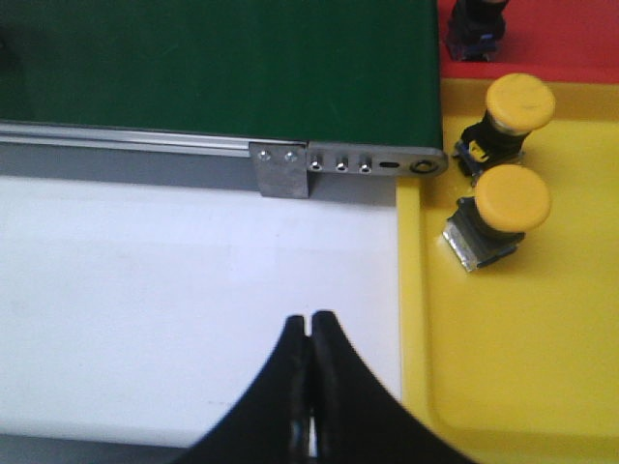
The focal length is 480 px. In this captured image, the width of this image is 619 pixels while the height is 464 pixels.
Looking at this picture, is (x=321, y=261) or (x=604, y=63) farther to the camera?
(x=604, y=63)

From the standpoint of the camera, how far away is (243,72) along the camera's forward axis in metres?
0.290

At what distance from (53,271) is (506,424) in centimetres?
29.4

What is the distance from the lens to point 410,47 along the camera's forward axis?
29.7 centimetres

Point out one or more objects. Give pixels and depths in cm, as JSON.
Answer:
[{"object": "red tray", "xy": [550, 39], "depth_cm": 38.0}, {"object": "yellow tray", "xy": [522, 367], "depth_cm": 28.5}]

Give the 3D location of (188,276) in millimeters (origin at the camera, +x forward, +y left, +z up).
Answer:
(312, 77, -37)

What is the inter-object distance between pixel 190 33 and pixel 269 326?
0.191 metres

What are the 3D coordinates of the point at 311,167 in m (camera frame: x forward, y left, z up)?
(0.278, -0.003, 0.031)

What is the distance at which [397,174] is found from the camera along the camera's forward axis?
0.284 meters

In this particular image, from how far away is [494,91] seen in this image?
271 mm

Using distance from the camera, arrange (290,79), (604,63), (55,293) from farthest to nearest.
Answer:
(604,63), (55,293), (290,79)

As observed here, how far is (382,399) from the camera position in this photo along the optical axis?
7.6 centimetres

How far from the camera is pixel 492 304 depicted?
300 mm

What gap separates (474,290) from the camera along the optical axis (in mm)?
304

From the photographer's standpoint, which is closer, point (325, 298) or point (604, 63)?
point (325, 298)

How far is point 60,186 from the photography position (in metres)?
0.340

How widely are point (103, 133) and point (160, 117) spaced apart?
0.109ft

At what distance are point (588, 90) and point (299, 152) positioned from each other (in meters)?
0.213
